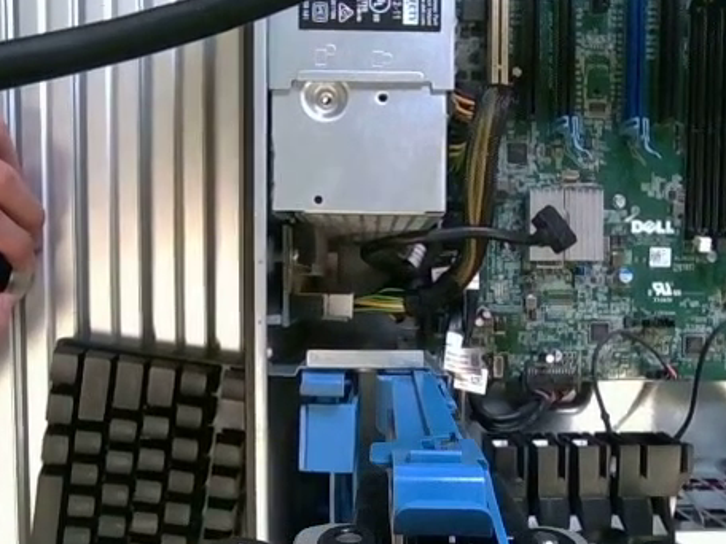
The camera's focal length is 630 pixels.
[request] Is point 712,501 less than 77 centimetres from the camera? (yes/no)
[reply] yes
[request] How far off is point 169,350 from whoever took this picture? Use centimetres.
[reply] 39.7
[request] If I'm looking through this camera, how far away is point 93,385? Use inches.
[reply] 14.3
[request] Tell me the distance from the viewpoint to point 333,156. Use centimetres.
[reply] 22.9
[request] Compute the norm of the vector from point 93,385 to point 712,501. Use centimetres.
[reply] 35.6
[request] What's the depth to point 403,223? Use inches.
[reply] 10.2
